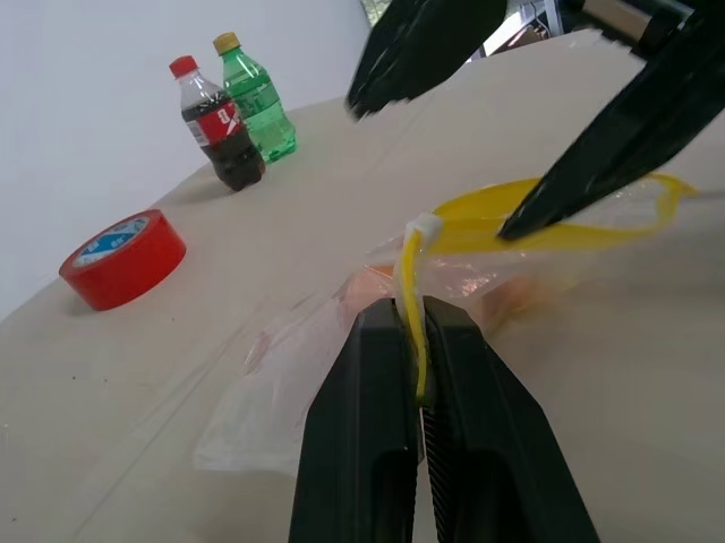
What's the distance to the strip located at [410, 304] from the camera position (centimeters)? 8.2 centimeters
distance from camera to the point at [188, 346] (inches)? 12.4 inches
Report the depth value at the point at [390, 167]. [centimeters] 42.8 centimeters
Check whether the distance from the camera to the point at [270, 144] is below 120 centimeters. yep
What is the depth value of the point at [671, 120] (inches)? 3.8 inches
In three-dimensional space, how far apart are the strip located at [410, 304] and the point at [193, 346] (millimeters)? 268 millimeters
